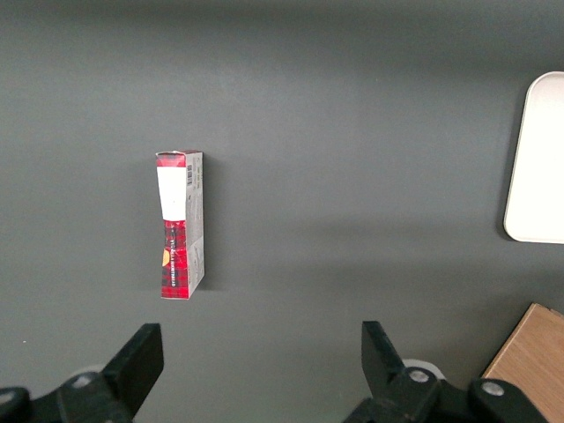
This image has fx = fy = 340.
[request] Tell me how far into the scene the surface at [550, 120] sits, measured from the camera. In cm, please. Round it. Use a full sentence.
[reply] The distance between the lens and the surface at [550, 120] is 51 cm.
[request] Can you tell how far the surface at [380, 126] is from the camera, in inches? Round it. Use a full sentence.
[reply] The z-distance from the camera to the surface at [380, 126] is 20 in.
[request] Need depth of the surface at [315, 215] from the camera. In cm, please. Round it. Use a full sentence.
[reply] From the lens, the surface at [315, 215] is about 54 cm away.
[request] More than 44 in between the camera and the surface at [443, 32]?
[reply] No
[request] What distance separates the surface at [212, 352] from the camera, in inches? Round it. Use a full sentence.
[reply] The surface at [212, 352] lies at roughly 23 in from the camera.
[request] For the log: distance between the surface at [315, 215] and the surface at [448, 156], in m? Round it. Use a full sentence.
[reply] The actual distance between the surface at [315, 215] and the surface at [448, 156] is close to 0.22 m.
